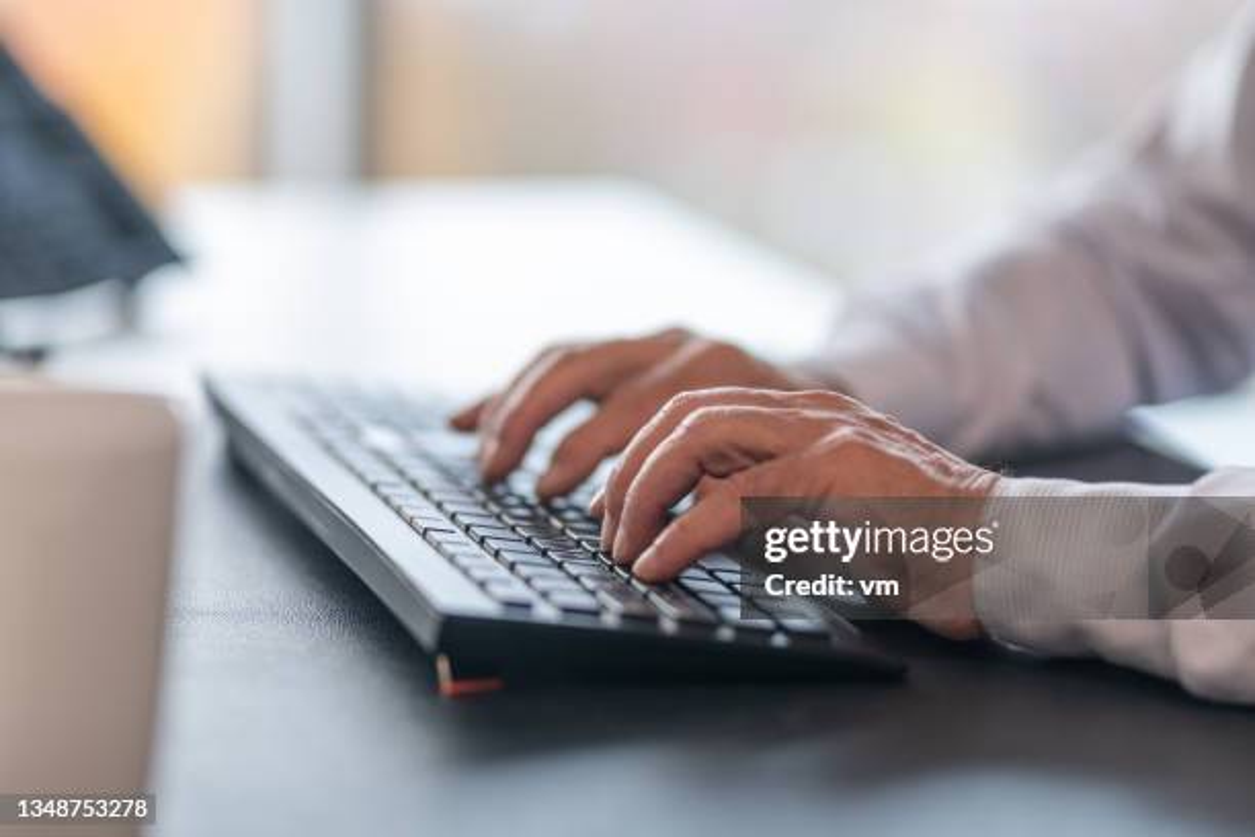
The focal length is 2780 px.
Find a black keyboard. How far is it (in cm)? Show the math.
Location: (511, 536)
Opposite edges: (210, 388), (886, 671)
Span in pixels = √((886 − 210)² + (671 − 388)²) = 733 px
Real span ≈ 30.0 cm
Distance = focal length × real span ÷ span in pixels = 2780 × 30.0 ÷ 733 = 113.8 cm
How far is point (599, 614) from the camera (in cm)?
103.9
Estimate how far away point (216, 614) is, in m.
1.128
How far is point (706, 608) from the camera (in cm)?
106.7
